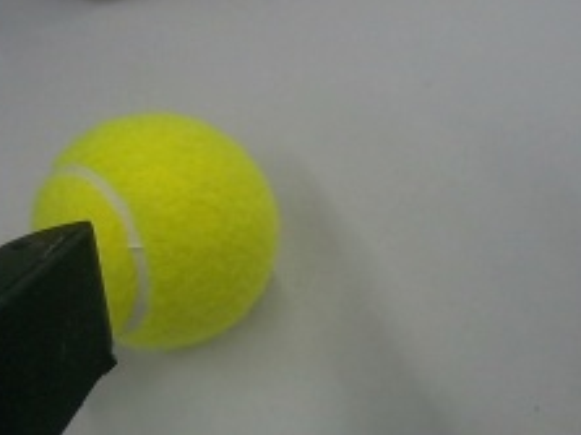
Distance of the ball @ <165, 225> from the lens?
139 mm
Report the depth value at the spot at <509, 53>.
243 mm
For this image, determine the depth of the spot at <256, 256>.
155 mm
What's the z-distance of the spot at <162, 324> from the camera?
147 mm
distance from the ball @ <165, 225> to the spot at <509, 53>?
179 mm
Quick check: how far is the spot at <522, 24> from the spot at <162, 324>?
208 mm
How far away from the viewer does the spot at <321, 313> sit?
184 mm
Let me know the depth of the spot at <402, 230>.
198 mm
